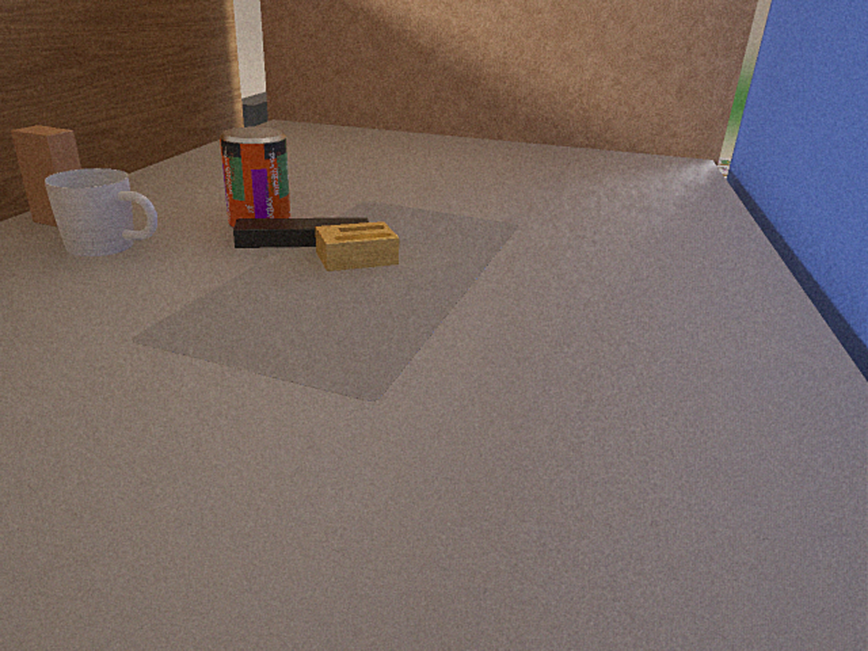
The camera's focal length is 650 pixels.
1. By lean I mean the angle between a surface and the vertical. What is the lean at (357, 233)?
89°.
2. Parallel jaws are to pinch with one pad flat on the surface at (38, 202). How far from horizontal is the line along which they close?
0°.
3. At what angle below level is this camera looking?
27°.
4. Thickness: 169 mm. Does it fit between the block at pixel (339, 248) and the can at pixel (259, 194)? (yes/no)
No.
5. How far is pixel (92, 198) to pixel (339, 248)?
251 mm.
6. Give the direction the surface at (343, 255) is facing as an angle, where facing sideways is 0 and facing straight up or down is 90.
0°.
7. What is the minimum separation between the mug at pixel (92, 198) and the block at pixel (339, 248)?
161 mm.
